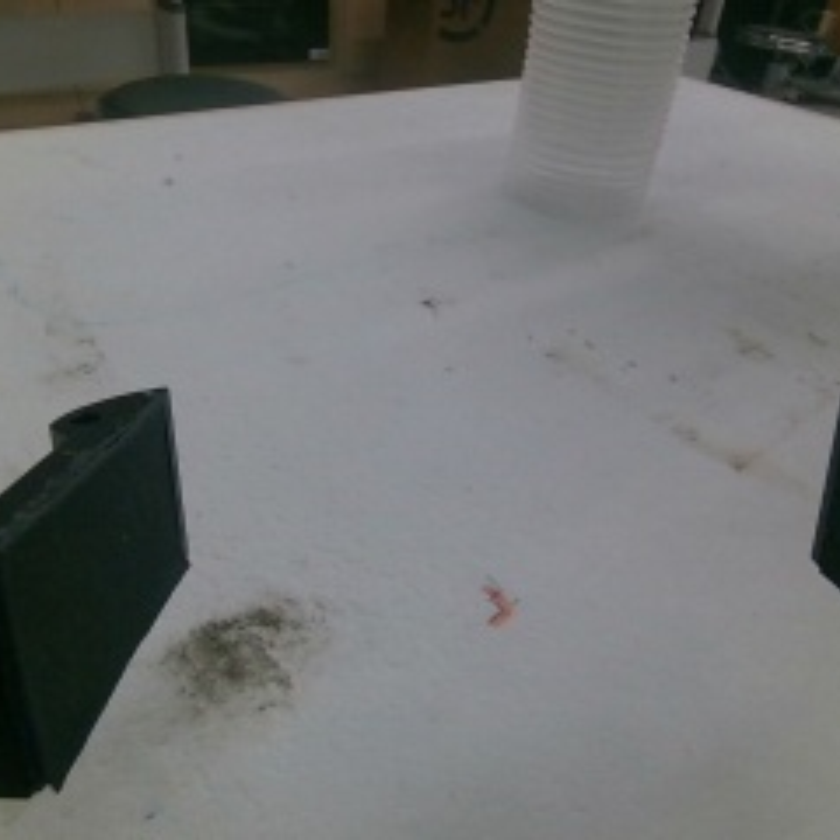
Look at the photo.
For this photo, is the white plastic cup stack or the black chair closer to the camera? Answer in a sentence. The white plastic cup stack is the nearer one.
